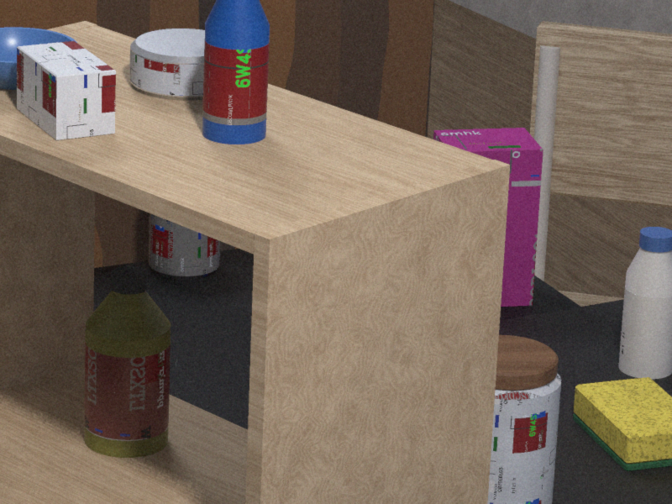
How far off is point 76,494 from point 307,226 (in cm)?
39.9

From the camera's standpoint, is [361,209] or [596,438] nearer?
[361,209]

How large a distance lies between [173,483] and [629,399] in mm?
408

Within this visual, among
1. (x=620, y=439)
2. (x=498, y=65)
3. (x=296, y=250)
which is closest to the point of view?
(x=296, y=250)

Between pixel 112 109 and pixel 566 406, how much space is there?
0.565 m

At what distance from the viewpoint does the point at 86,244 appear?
2.474 meters

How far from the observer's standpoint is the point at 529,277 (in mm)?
2708

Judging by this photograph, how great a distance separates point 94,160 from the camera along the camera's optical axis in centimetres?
208.8

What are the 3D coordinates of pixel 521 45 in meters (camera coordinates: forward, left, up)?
(6.848, -0.438, 0.488)

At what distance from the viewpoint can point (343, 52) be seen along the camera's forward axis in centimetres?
290.7

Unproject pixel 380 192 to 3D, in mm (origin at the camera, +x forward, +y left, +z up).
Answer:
(2049, -31, 42)

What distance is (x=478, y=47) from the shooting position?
6.820 metres

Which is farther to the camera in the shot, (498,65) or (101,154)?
(498,65)

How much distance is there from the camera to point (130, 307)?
2302 millimetres

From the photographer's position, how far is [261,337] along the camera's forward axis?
197.8 centimetres

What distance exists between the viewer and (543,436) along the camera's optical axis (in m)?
2.258

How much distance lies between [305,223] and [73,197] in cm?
50.6
